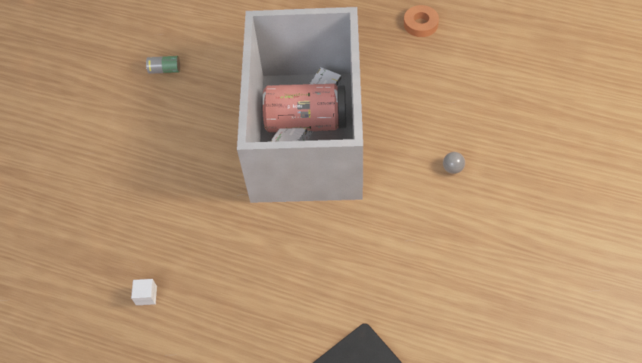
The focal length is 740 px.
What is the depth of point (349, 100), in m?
1.431
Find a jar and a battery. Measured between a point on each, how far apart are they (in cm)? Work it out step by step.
Jar: at (304, 107), depth ≈ 132.9 cm
Battery: at (163, 64), depth ≈ 146.5 cm
Gap across the image ≈ 29.8 cm
Depth gap = 146.5 - 132.9 = 13.6 cm
Straight-line distance = √(gap across the image² + depth gap²) = √(29.8² + 13.6²) = 32.8 cm
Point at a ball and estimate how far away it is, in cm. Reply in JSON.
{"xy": [453, 162], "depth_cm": 130.7}
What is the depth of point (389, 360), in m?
1.153
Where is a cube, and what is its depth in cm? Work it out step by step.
Location: (144, 292)
Edge pixels: (144, 279), (144, 304)
Span in the image = 304 - 279 = 25 px
Physical span ≈ 4.1 cm
Distance = focal length × physical span / span in the image = 740 × 4.1 / 25 = 121.4 cm
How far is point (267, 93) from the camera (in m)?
1.340
